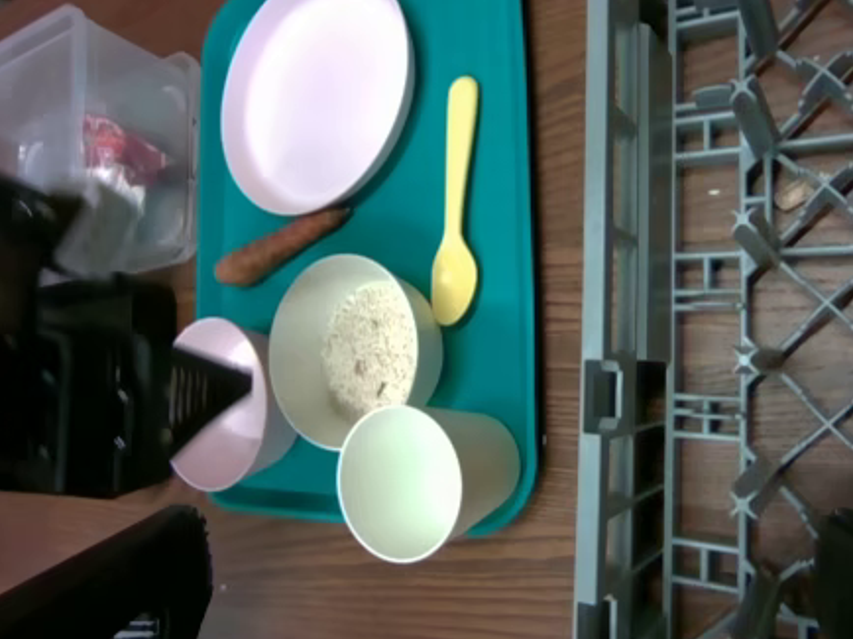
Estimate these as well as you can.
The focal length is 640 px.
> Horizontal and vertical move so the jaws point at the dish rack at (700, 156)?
Right by 9.6 cm, up by 0.7 cm.
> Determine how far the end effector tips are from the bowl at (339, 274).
34.0 cm.
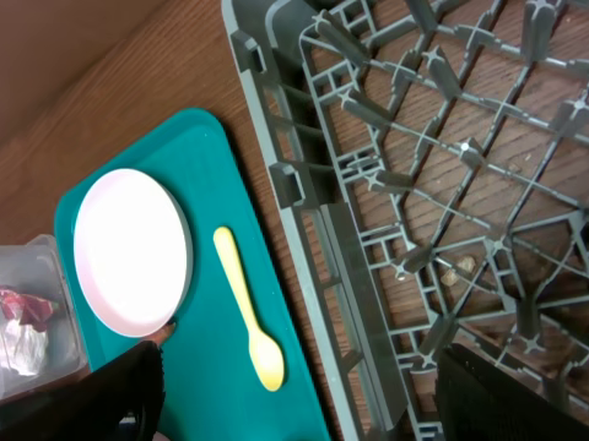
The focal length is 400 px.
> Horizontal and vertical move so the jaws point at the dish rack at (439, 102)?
Right by 10.4 cm, up by 2.8 cm.
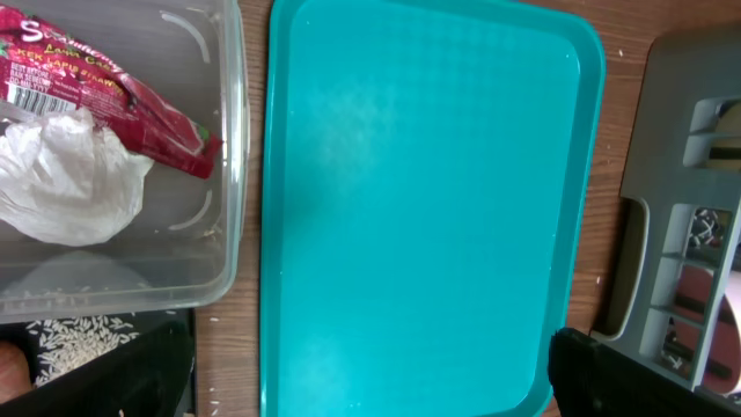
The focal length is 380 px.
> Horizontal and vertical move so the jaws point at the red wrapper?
Left by 18.8 cm, up by 4.5 cm.
